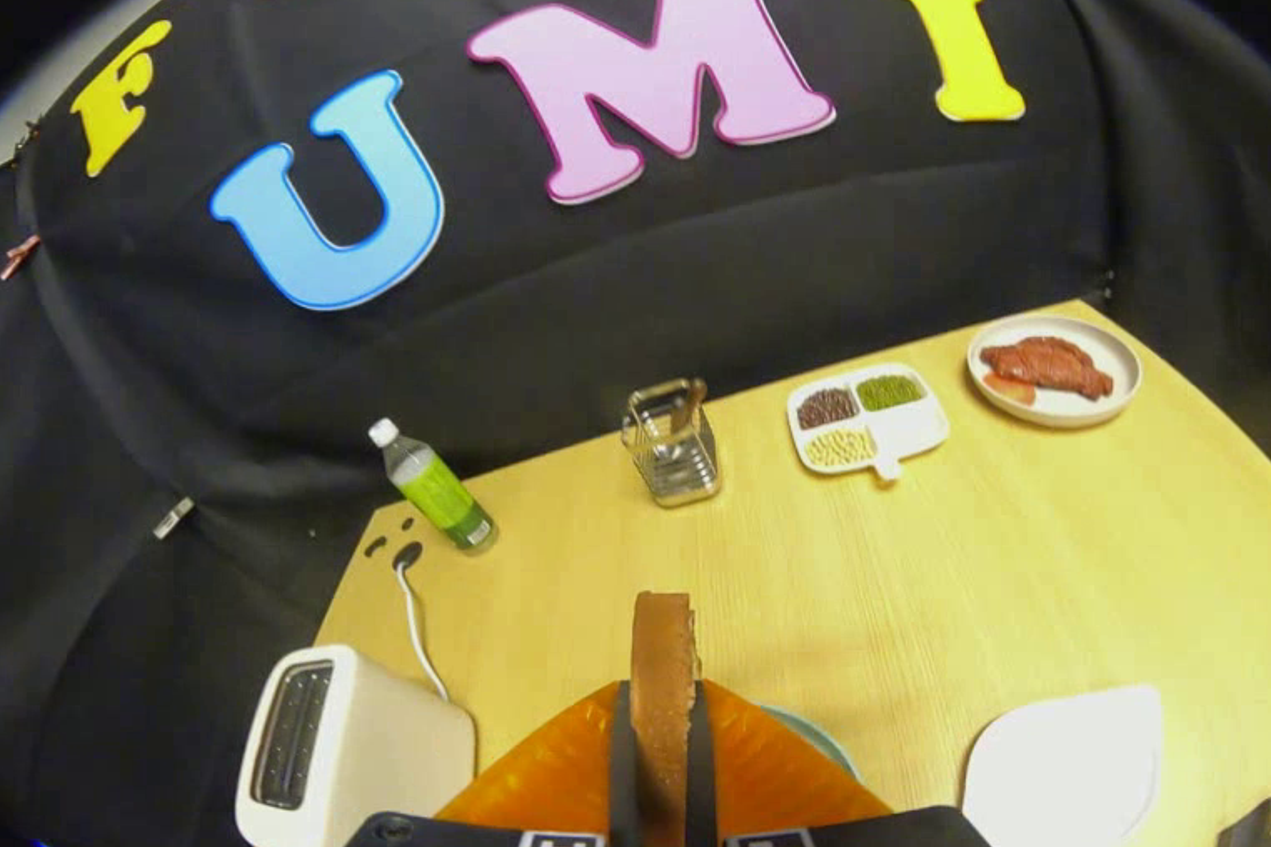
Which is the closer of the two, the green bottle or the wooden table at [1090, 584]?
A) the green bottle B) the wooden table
B
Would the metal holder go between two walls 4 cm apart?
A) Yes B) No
B
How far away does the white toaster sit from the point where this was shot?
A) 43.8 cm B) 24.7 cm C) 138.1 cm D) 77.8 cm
B
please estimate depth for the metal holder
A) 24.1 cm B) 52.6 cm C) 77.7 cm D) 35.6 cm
B
